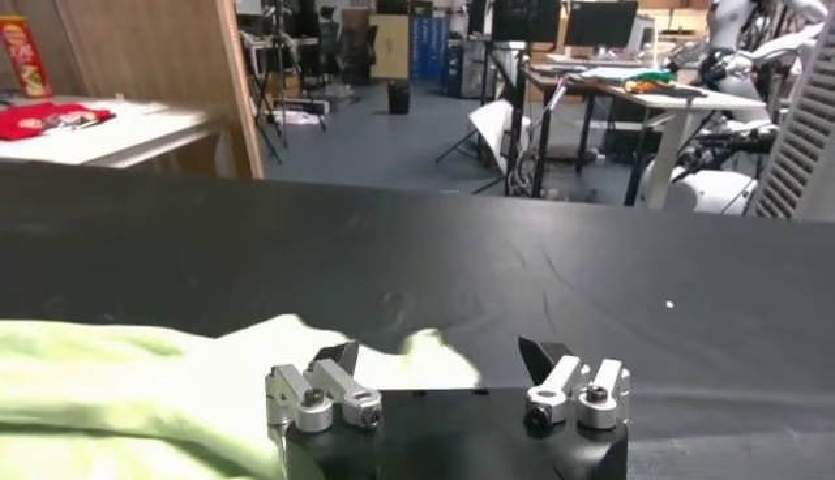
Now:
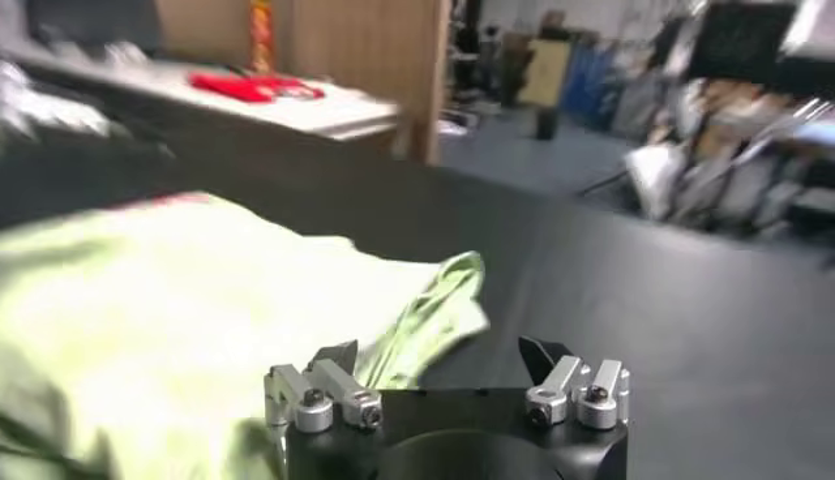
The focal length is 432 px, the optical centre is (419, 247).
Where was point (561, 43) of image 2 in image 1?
[400, 15]
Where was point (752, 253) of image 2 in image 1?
[494, 202]
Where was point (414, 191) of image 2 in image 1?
[186, 209]
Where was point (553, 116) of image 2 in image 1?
[405, 89]
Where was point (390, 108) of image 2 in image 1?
[197, 117]
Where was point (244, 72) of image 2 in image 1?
[11, 102]
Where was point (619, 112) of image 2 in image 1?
[463, 76]
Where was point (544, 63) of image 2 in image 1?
[388, 37]
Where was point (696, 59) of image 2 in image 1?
[495, 22]
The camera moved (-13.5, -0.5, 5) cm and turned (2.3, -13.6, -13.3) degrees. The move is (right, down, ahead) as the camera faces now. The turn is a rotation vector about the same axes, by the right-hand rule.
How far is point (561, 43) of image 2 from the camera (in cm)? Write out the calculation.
In image 1: (400, 15)
Lens distortion: small
With the camera's turn undone = (400, 15) rotated by (-2.3, 13.6, 13.3) degrees = (555, 44)
Disparity in x = 555 - 561 = -6 px, too small to triangulate
Depth by eye ≈ 674.7 cm
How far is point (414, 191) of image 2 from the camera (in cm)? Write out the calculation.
In image 1: (186, 209)
Lens distortion: small
With the camera's turn undone = (186, 209) rotated by (-2.3, 13.6, 13.3) degrees = (317, 192)
Disparity in x = 317 - 414 = -97 px
Pixels from centre = 317 - 419 = -102 px
Depth = (focal length × move right - pixels from centre × move ahead) / disparity = (432 × (-13.5) - (-102) × 5) / (-97) = (-5832 - (-510)) / (-97) = -5322 / (-97) = 54.9 cm
